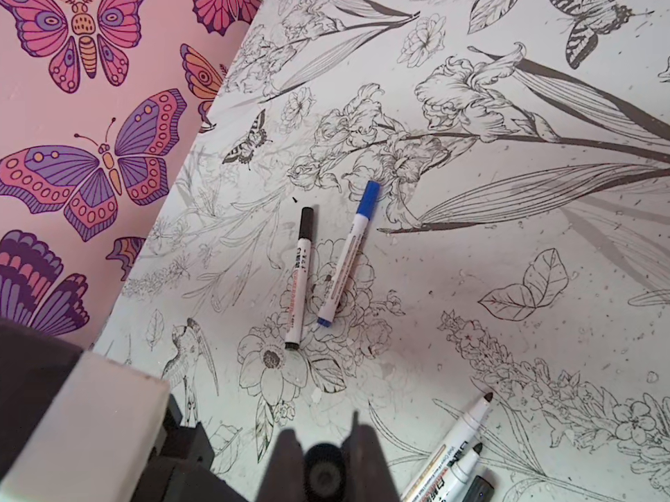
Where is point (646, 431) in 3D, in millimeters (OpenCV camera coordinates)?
(178, 95, 289)

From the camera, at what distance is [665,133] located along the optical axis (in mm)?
328

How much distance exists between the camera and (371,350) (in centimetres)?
40.9

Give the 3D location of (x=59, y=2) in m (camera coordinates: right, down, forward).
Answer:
(-0.377, -0.319, 0.594)

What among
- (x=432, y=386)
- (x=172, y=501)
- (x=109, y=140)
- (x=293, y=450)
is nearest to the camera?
(x=293, y=450)

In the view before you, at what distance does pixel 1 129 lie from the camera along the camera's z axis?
586 mm

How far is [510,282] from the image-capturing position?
1.177 feet

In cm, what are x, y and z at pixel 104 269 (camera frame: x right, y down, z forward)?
(-36.0, 2.3, 72.9)

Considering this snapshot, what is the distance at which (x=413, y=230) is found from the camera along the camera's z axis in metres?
0.422

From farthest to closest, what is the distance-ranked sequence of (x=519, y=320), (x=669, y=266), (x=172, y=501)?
(x=519, y=320)
(x=669, y=266)
(x=172, y=501)

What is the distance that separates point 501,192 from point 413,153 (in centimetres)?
9.9

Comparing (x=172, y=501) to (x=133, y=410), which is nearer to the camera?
(x=133, y=410)

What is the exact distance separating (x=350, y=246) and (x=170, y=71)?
48.2 cm

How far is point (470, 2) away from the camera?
0.471m

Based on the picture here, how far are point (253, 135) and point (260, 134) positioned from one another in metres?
0.013

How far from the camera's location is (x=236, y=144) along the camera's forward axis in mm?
633

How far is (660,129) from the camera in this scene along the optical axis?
1.082 feet

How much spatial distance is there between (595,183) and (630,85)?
8.0cm

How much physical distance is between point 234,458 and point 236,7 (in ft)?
2.209

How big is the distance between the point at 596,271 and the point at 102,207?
655 millimetres

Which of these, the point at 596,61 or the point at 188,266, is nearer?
the point at 596,61

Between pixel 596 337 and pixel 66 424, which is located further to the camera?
pixel 596 337

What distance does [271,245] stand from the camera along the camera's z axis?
52.5 centimetres
